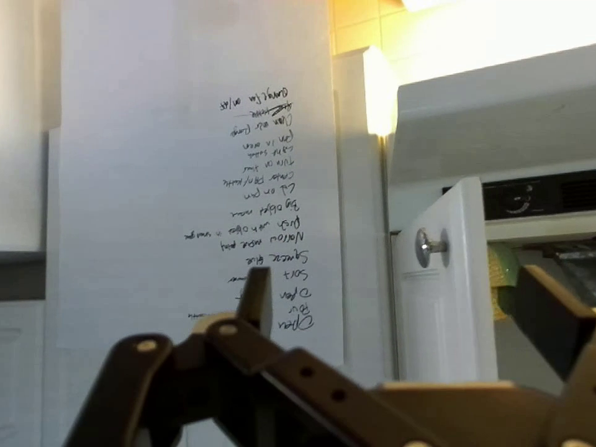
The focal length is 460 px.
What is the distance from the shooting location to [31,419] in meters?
0.974

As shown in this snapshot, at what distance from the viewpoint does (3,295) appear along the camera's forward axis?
122.8 cm

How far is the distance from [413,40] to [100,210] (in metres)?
0.770

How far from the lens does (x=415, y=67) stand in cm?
102.0

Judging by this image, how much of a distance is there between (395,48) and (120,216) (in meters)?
0.703

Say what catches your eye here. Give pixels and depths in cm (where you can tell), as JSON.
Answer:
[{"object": "lit white range hood", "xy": [550, 125], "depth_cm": 50.7}, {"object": "dial", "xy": [518, 198], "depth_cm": 59.3}, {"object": "swung-out white panelled cabinet door", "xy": [443, 316]}, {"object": "tall white paper sheet", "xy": [158, 217], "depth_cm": 85.9}, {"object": "handwritten black list", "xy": [263, 205], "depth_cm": 76.4}, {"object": "round silvery metal knob", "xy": [424, 246]}]

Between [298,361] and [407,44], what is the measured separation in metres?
1.061

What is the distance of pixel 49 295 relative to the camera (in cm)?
97.7

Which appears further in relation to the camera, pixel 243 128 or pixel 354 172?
pixel 243 128

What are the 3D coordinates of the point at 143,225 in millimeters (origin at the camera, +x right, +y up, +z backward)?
(-292, -3, -873)

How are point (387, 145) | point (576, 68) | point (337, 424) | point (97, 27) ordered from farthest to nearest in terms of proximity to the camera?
1. point (97, 27)
2. point (387, 145)
3. point (576, 68)
4. point (337, 424)

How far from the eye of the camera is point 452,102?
50.2 centimetres

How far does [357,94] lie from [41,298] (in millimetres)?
880

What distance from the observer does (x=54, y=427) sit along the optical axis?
94.3 cm

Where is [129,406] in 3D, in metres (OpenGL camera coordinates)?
(-0.032, -0.035, -0.089)

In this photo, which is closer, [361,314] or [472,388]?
[472,388]

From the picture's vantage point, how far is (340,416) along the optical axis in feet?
0.258

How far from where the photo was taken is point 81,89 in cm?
96.9
